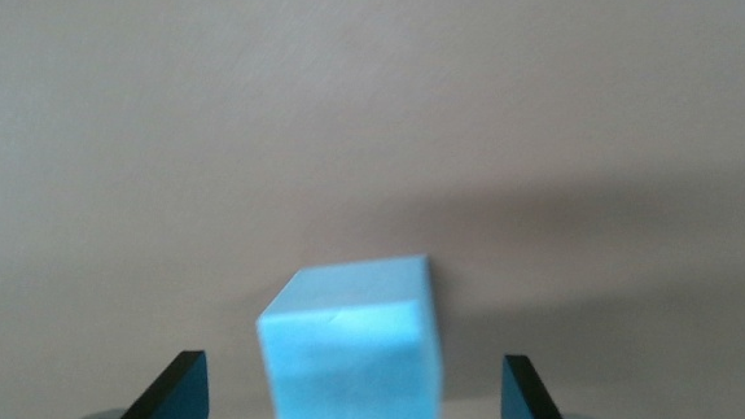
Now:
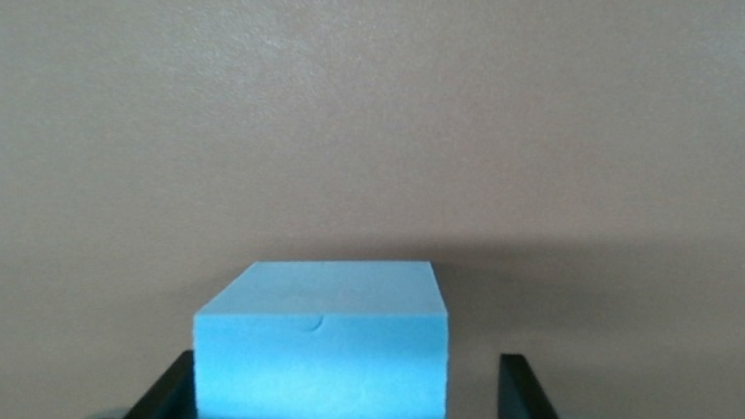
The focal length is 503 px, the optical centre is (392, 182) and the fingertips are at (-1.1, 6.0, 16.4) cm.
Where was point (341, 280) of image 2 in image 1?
[353, 280]
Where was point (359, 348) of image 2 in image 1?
[362, 334]
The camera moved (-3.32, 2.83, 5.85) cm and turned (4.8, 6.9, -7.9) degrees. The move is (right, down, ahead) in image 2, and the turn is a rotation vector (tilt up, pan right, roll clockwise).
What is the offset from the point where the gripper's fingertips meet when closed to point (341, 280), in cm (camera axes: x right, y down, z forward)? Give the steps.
Same point in image 1: (353, 280)
Lens distortion: small
With the camera's turn undone = (353, 280) rotated by (-4.8, -6.9, 7.9) degrees = (273, 316)
Shift in x = 273 - 341 = -68 px
Pixels from centre = 273 - 392 = -119 px
Depth = (focal length · move right - pixels from centre · move ahead) / shift = (503 · (-3.32) - (-119) · 5.85) / (-68) = (-1669.96 - (-696.15)) / (-68) = -973.81 / (-68) = 14.3 cm
Right of the camera = (x - centre x) · depth / focal length = (341 - 392) · 14.3 / 503 = -1.4 cm
Down from the camera = (y - centre y) · depth / focal length = (280 - 182) · 14.3 / 503 = 2.8 cm
From the fingertips = (right, down, depth) - fingertips = (-1.4, 2.8, 14.3) - (-1.1, 6.0, 16.4) = (-0.3, -3.2, -2.1) cm
Is that point where the fingertips would close? no
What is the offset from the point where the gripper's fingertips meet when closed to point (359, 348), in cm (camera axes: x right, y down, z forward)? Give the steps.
Same point in image 1: (362, 334)
Lens distortion: small
With the camera's turn undone = (362, 334) rotated by (-4.8, -6.9, 7.9) degrees = (274, 374)
Shift in x = 274 - 359 = -85 px
Pixels from centre = 274 - 392 = -118 px
Depth = (focal length · move right - pixels from centre · move ahead) / shift = (503 · (-3.32) - (-118) · 5.85) / (-85) = (-1669.96 - (-690.3)) / (-85) = -979.66 / (-85) = 11.5 cm
Right of the camera = (x - centre x) · depth / focal length = (359 - 392) · 11.5 / 503 = -0.8 cm
Down from the camera = (y - centre y) · depth / focal length = (348 - 182) · 11.5 / 503 = 3.8 cm
From the fingertips = (right, down, depth) - fingertips = (-0.8, 3.8, 11.5) - (-1.1, 6.0, 16.4) = (0.3, -2.2, -4.9) cm
Is that point where the fingertips would close? no
